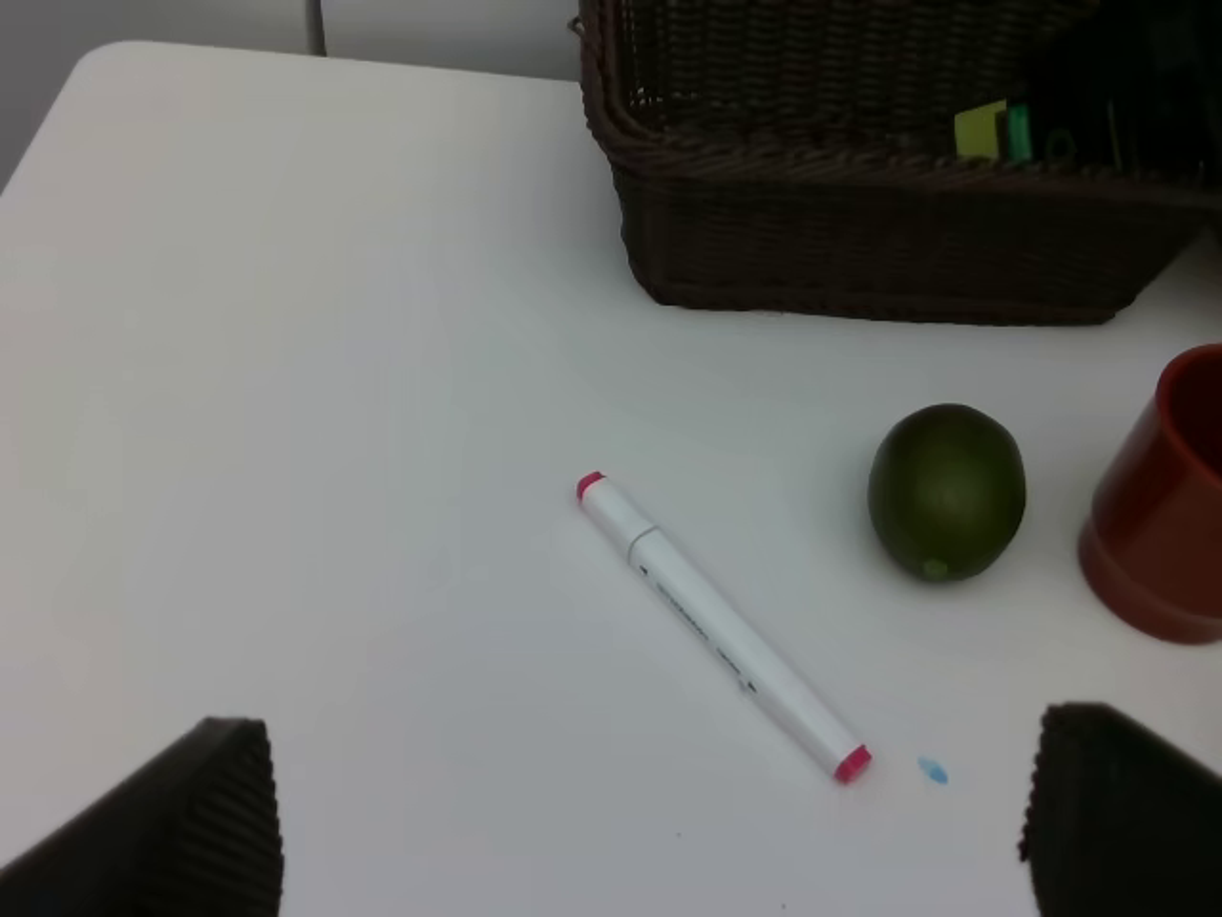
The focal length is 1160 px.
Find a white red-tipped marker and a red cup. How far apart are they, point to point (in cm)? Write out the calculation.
White red-tipped marker: at (722, 627), depth ≈ 44.1 cm
Red cup: at (1163, 509), depth ≈ 41.4 cm
Difference across the image ≈ 16.0 cm
Depth difference = 44.1 - 41.4 = 2.7 cm
Total distance = √(difference across the image² + depth difference²) = √(16.0² + 2.7²) = 16.2 cm
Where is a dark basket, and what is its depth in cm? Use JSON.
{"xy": [862, 249], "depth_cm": 51.7}
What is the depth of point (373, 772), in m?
0.403
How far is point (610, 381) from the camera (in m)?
0.533
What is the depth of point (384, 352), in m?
0.528
